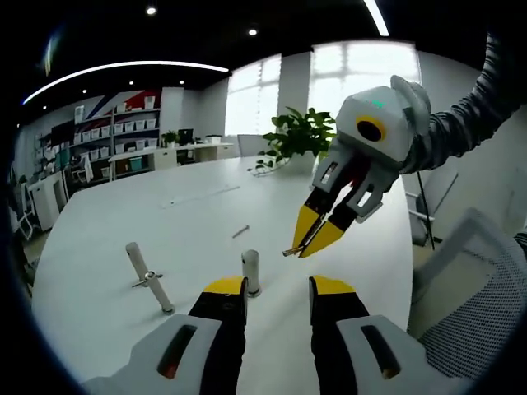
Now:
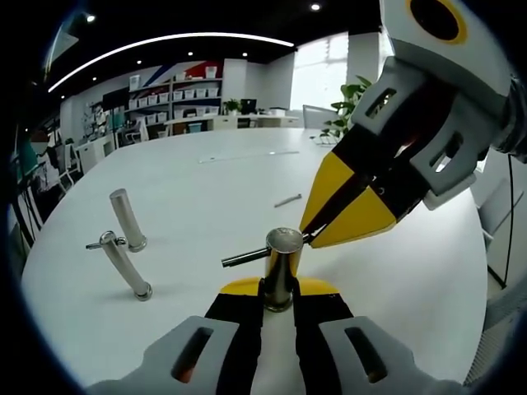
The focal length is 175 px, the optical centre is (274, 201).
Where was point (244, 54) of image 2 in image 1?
[181, 82]
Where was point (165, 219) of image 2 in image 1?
[158, 259]
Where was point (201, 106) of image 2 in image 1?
[140, 139]
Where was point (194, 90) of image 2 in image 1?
[134, 122]
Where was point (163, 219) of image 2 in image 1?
[156, 259]
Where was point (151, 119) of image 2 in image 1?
[94, 155]
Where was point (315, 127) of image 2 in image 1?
[250, 155]
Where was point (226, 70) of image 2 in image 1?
[163, 99]
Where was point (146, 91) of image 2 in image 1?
[89, 124]
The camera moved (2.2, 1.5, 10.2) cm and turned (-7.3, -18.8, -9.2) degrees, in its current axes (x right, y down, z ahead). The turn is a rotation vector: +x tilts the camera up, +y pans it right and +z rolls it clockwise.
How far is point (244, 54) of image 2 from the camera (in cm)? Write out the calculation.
In image 1: (181, 82)
Lens distortion: too large to triangulate
Depth ≈ 387.9 cm
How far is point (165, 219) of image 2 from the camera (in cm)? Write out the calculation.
In image 1: (158, 259)
Lens distortion: too large to triangulate
Depth ≈ 19.0 cm
